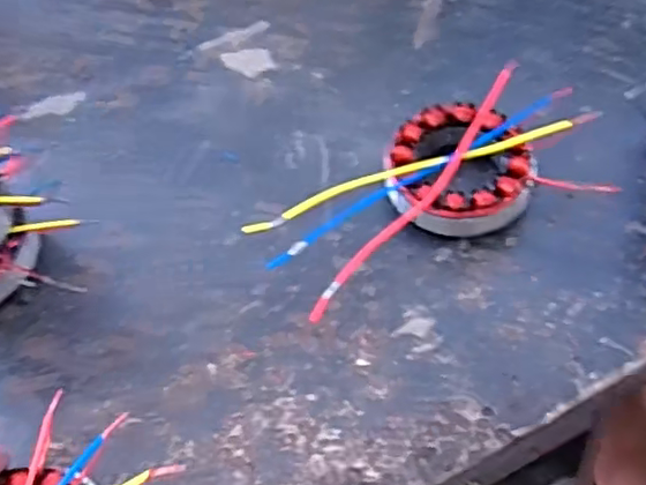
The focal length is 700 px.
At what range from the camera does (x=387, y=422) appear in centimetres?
36.2

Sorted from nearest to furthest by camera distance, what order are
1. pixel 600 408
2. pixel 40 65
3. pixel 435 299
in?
1. pixel 435 299
2. pixel 40 65
3. pixel 600 408

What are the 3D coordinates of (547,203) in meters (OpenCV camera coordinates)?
(0.137, -0.024, 0.427)

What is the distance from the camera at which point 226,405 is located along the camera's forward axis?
1.224 ft

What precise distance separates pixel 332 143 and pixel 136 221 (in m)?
0.139

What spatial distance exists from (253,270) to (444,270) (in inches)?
4.47

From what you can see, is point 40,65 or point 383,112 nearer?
point 383,112

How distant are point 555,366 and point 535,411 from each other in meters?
0.028

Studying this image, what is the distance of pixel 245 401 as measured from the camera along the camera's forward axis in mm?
373

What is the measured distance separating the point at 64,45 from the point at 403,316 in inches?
13.78

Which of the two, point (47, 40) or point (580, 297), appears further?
point (47, 40)

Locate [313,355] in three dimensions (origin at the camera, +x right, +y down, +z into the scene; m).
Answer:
(-0.005, 0.062, 0.385)

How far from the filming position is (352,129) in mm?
475

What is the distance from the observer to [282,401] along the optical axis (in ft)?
1.220

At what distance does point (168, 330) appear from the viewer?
39.8 centimetres

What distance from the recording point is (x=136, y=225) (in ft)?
1.457

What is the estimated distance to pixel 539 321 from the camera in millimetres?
386

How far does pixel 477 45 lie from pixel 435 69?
0.038m

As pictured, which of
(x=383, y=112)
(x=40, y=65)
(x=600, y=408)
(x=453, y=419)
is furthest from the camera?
(x=600, y=408)

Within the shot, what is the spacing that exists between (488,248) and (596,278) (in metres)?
0.062

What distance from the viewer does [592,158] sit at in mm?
445

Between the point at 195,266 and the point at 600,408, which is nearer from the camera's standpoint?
the point at 195,266

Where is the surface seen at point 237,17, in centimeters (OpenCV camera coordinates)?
(-6.8, -17.8, 55.0)
